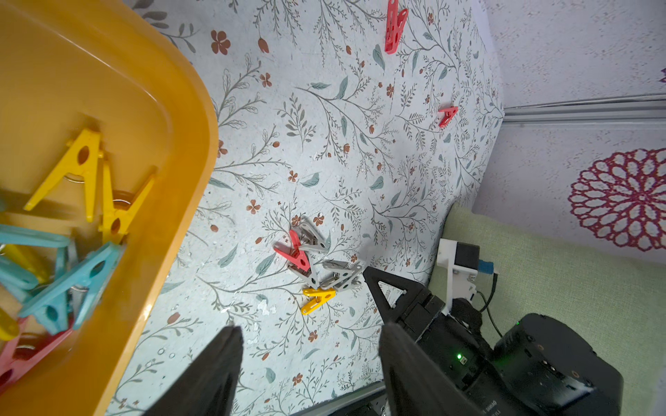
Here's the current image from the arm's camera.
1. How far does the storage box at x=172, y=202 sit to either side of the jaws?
From here, 9.6 cm left.
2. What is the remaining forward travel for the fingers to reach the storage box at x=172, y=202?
Looks like 7.8 cm.
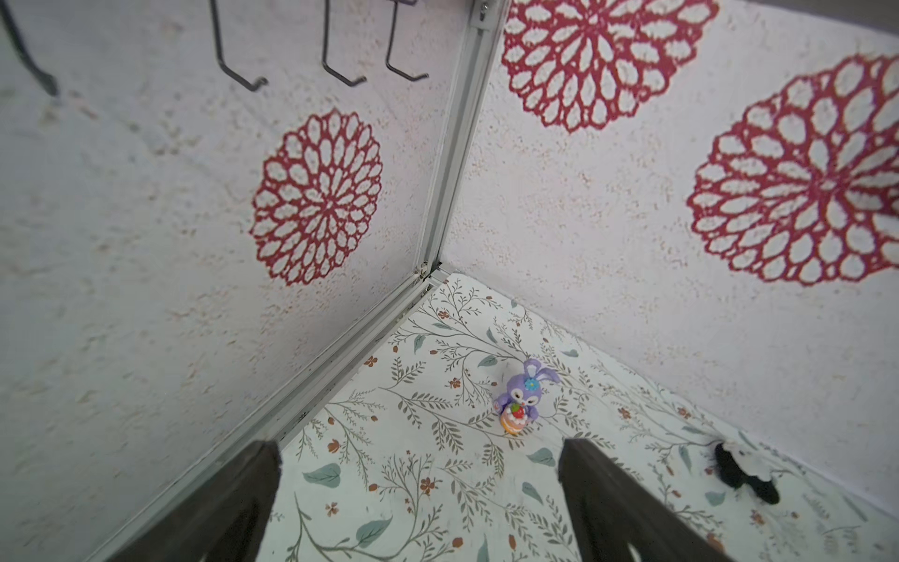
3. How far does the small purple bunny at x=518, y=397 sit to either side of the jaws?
From here, 9.5 cm right.
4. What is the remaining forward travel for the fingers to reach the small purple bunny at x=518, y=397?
Looks like 17.7 cm.
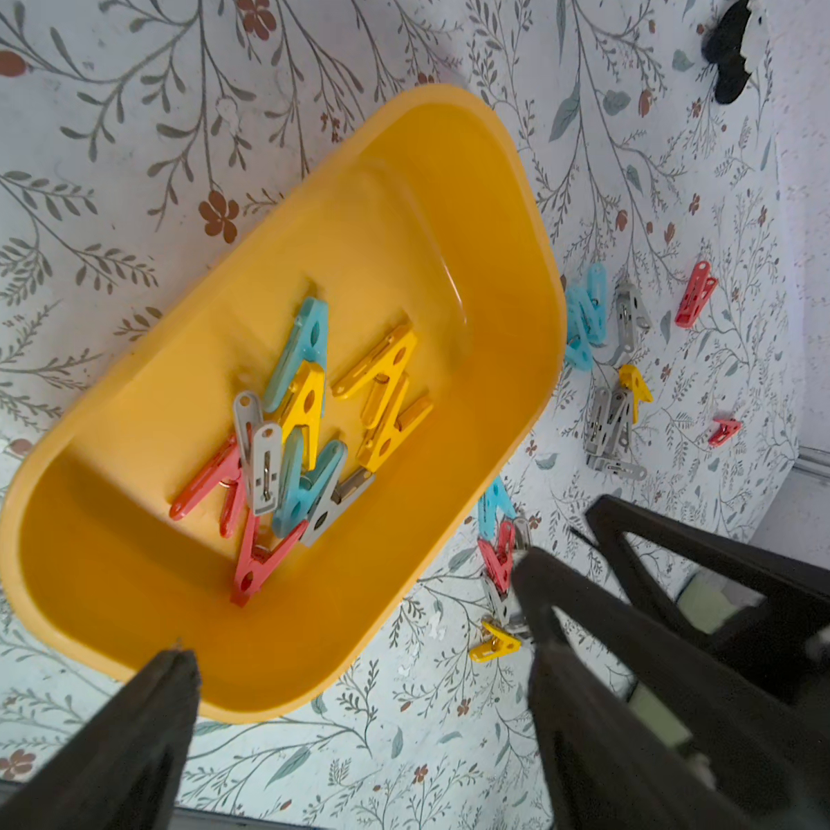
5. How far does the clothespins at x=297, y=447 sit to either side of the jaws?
From here, 3.8 cm left.
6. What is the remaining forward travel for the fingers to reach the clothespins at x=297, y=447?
Looks like 13.5 cm.
